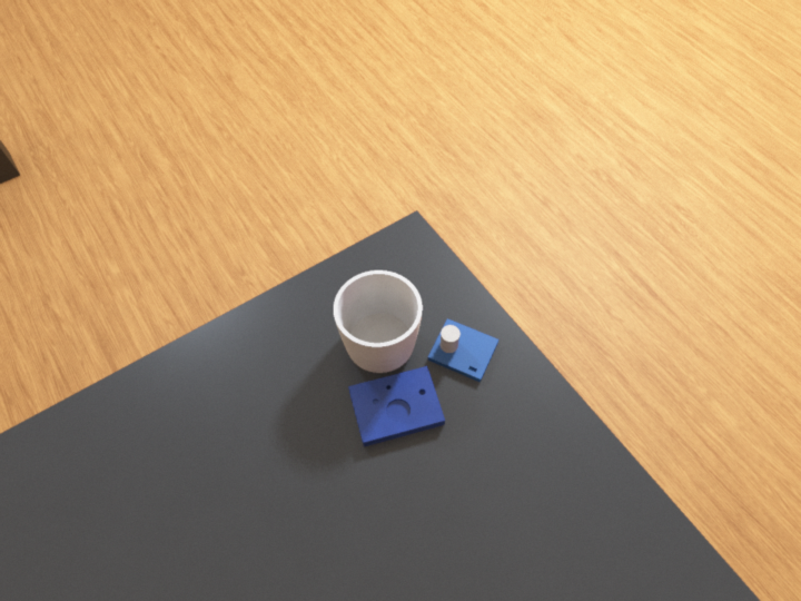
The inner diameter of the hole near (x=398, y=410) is 2.9 cm.
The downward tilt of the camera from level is 59 deg.
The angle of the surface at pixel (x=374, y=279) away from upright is 4 deg.
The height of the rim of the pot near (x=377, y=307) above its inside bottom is 8.2 cm.
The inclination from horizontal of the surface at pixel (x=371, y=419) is 0 deg.
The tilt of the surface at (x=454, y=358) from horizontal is 1 deg.
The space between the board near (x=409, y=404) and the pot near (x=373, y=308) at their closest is 1.0 cm.
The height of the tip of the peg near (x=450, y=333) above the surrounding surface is 3.1 cm.
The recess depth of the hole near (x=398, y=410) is 0.4 cm.
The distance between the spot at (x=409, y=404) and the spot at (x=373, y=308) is 14.0 cm.
